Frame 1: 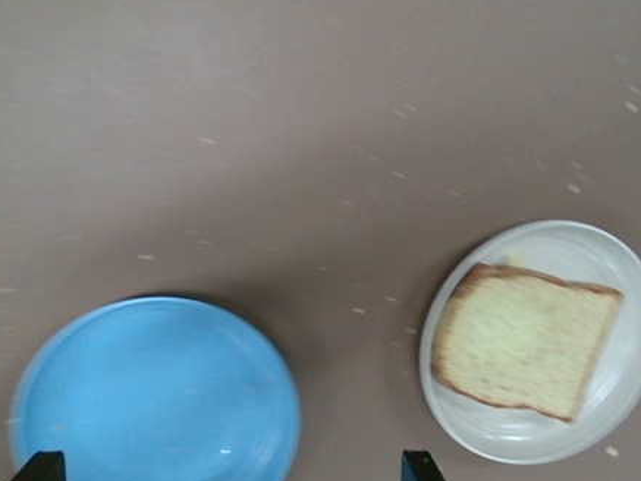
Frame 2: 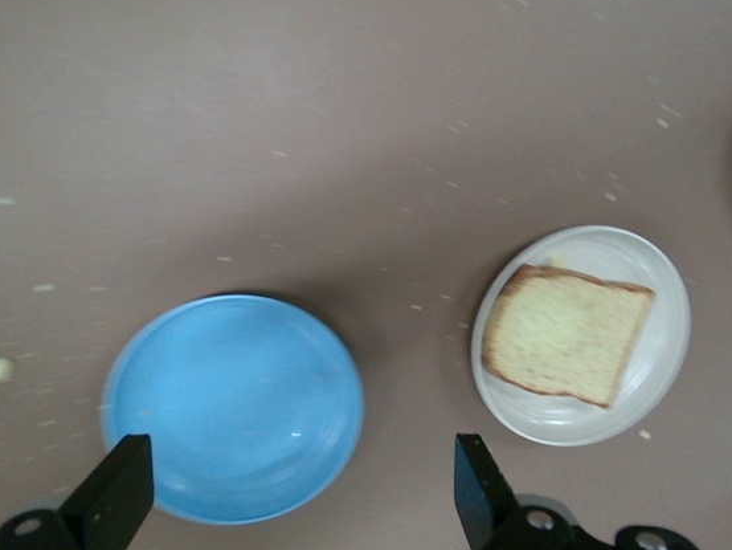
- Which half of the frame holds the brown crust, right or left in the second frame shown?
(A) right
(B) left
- A
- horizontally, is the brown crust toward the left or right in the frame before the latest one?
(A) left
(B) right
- B
